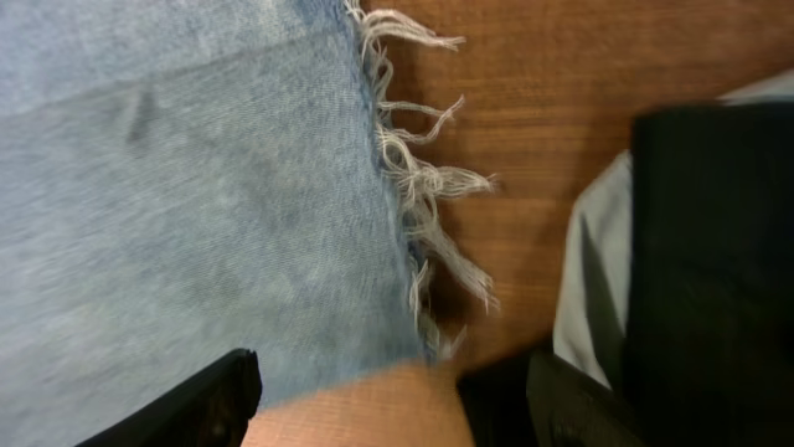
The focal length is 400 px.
sideways move needed to align with the denim at (202,235) (cm)? Answer in JSON. Count right as positive. Answer: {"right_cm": -6.8}
Using the camera on my hand, how far up or down is the denim at (202,235) from where I point (cm)? Answer in JSON. Count down as positive. Answer: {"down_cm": -0.8}
What's the range from the camera to the denim at (202,235) (cm)? Answer in JSON. Answer: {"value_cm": 14.3}
